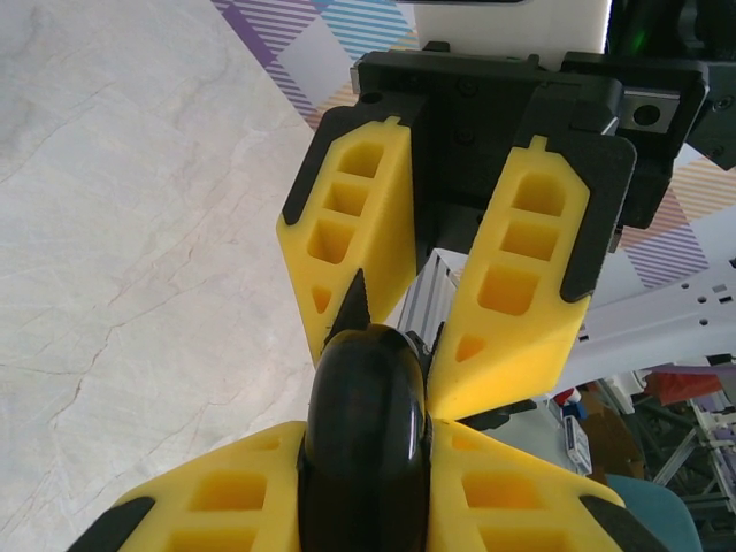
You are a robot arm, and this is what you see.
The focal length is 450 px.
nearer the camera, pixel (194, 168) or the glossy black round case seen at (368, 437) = The glossy black round case seen at (368, 437).
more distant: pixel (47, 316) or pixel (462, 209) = Pixel (47, 316).
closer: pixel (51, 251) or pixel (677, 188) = Pixel (51, 251).
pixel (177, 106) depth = 431 mm.
